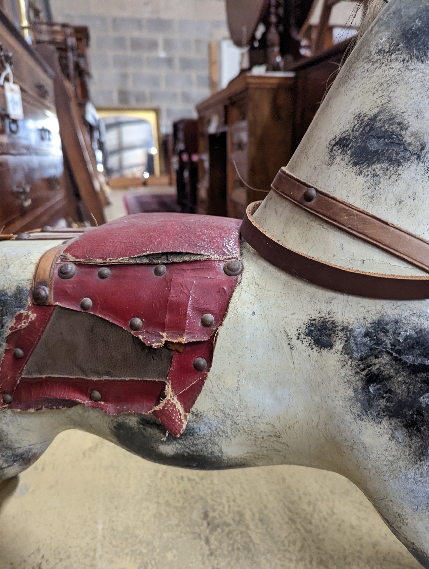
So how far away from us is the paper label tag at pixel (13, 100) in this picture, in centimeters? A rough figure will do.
roughly 96 centimeters
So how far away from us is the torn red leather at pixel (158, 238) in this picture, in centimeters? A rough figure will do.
roughly 54 centimeters
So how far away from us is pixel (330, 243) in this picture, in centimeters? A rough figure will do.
roughly 50 centimeters
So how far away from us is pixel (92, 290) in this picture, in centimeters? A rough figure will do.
roughly 54 centimeters
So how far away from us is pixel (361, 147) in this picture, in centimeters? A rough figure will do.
roughly 49 centimeters
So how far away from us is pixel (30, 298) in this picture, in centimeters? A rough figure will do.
roughly 54 centimeters
